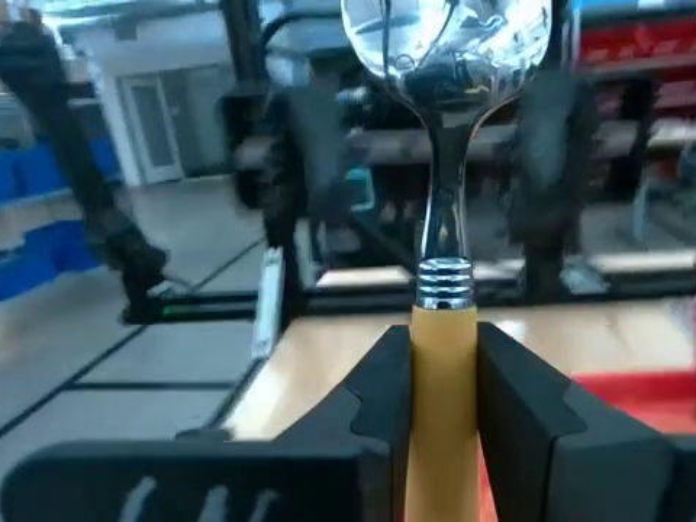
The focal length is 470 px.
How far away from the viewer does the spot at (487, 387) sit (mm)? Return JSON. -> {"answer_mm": 80}
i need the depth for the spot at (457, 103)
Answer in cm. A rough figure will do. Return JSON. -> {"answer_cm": 9}
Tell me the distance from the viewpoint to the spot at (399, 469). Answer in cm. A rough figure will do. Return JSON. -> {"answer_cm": 7}
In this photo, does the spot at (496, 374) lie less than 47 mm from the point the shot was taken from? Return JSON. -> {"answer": false}
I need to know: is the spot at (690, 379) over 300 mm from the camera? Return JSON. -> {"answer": true}
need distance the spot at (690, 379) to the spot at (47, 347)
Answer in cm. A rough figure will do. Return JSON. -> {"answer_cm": 353}
